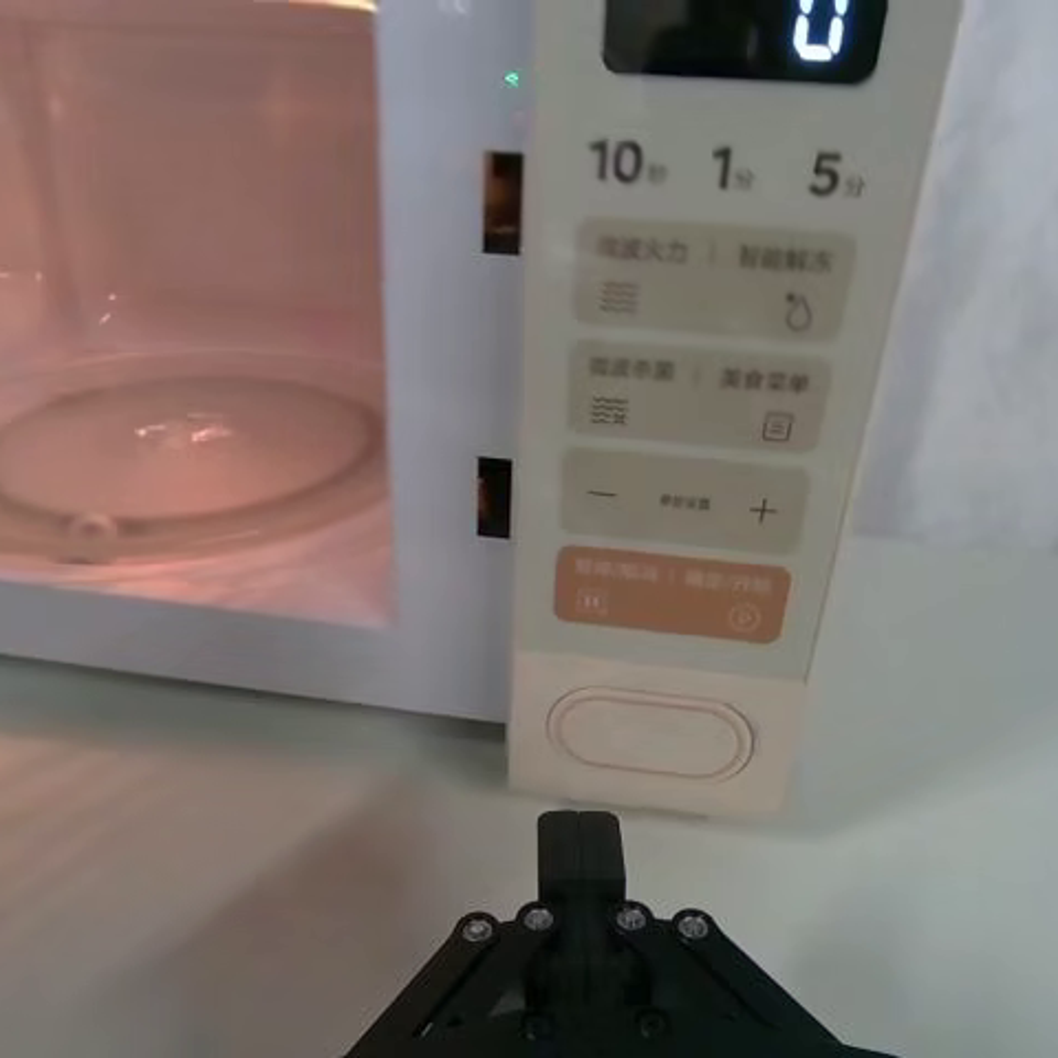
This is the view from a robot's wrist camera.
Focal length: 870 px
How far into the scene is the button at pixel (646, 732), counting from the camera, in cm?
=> 24.4 cm
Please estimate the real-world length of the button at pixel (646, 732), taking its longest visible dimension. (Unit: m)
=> 0.058 m
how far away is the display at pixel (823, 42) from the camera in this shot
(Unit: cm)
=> 16.4 cm
